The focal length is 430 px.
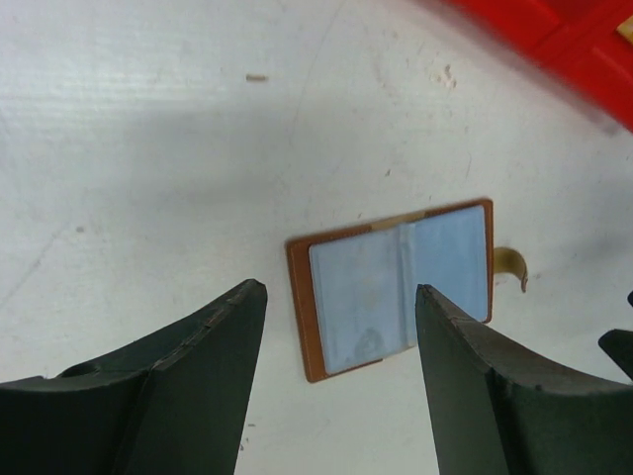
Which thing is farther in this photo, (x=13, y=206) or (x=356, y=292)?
(x=356, y=292)

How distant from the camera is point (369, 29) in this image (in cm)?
25.5

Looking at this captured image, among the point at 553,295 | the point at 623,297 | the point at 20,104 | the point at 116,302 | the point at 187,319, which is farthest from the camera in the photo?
the point at 623,297

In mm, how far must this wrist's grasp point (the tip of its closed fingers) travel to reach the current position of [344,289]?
139

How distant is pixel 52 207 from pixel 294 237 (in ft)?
0.42

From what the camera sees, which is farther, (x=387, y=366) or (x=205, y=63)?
(x=387, y=366)

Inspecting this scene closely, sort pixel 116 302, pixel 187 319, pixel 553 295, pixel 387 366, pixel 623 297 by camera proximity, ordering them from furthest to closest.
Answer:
pixel 623 297 > pixel 553 295 > pixel 387 366 > pixel 116 302 > pixel 187 319

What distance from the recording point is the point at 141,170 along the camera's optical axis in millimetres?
237

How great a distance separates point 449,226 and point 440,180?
1.29 inches

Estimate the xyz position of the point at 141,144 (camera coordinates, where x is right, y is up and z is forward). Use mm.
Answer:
(-91, 49, 234)

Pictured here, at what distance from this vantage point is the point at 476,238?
0.31m

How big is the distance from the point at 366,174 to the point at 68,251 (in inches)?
6.90

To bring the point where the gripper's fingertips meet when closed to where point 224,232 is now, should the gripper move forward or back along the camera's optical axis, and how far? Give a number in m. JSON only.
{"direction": "forward", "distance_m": 0.109}

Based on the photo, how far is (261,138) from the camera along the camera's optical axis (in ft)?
0.83

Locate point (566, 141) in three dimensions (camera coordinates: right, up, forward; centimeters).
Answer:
(19.9, 7.7, 32.4)

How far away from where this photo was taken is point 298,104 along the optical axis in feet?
0.83

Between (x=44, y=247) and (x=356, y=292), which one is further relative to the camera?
(x=356, y=292)

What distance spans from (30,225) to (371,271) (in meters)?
0.20

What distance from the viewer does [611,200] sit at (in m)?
0.36

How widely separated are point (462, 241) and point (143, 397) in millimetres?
271

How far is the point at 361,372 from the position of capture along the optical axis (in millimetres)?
314

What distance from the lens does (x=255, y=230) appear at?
0.26m

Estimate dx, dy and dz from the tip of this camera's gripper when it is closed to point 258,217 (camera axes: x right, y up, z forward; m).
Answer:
(-0.042, 0.031, 0.114)

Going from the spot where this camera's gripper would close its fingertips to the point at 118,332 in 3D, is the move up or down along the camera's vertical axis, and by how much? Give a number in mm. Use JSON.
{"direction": "down", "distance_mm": 36}

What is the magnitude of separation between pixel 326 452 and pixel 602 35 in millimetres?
338

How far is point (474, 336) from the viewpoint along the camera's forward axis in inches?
3.61

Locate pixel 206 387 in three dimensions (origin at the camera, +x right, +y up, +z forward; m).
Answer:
(-0.024, -0.033, 0.096)
